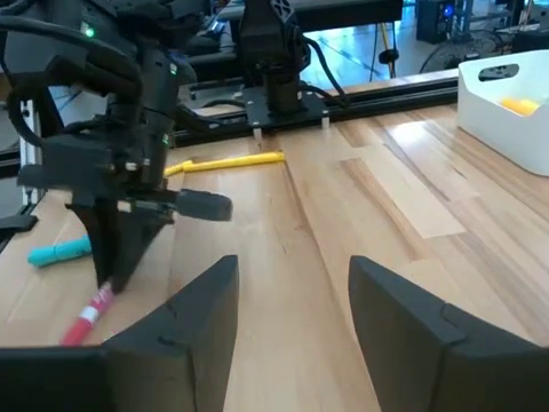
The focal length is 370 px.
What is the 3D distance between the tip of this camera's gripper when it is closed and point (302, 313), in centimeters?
18.2

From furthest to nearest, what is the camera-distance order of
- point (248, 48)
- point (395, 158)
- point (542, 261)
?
point (248, 48) > point (395, 158) > point (542, 261)

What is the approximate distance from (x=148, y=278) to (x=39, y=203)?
255mm

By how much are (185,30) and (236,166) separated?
213 millimetres

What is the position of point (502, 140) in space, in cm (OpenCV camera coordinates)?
(26.2, -7.6, 43.4)

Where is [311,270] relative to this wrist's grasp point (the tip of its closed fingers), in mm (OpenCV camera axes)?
(25, 36, 209)

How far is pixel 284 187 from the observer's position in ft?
1.445

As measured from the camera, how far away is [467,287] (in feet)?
0.931

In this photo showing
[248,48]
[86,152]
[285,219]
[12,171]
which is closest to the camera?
[86,152]

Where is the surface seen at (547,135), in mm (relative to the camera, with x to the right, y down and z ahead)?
(268, -69, 372)

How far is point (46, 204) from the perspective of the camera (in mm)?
471

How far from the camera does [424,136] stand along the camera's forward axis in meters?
0.511

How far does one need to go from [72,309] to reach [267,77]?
406 millimetres

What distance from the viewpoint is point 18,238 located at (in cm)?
40.9

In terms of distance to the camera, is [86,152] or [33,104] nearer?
[86,152]

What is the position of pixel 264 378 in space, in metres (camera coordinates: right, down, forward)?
(-0.006, 0.112, 0.239)

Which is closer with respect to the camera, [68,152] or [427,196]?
[68,152]

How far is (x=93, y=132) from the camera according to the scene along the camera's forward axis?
0.924ft

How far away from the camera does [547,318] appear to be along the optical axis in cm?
25.4

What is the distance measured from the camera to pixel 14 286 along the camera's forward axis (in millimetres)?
340

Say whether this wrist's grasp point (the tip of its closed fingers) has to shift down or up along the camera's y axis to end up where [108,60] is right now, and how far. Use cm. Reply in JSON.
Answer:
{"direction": "up", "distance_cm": 12.0}

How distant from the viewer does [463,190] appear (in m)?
0.392

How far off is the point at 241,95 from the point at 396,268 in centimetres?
51.0

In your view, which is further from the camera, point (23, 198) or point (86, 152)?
point (23, 198)

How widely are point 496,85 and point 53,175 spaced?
551mm

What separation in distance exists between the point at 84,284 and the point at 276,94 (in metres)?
0.378

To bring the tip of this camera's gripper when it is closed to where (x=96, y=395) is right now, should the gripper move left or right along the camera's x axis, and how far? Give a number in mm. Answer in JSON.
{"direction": "left", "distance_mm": 24}
